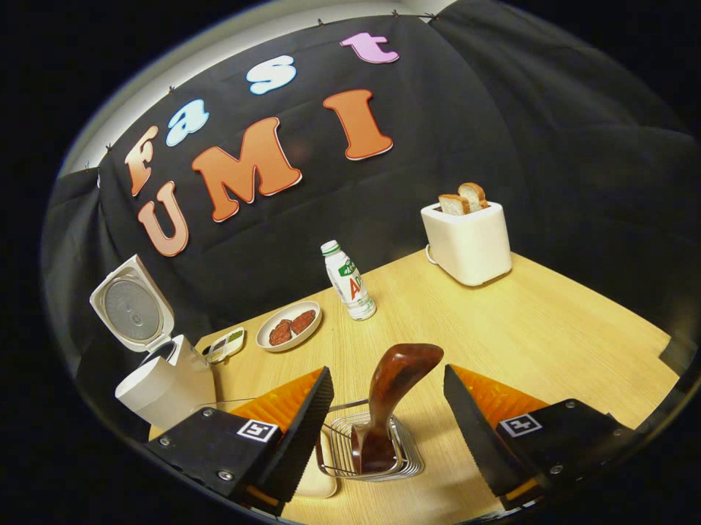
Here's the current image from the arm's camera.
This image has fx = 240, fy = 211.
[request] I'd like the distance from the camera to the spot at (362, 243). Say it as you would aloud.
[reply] seventy-nine centimetres
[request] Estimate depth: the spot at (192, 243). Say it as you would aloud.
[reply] seventy-six centimetres
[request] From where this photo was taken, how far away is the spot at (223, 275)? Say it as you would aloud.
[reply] eighty-one centimetres
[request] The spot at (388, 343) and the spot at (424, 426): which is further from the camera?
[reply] the spot at (388, 343)
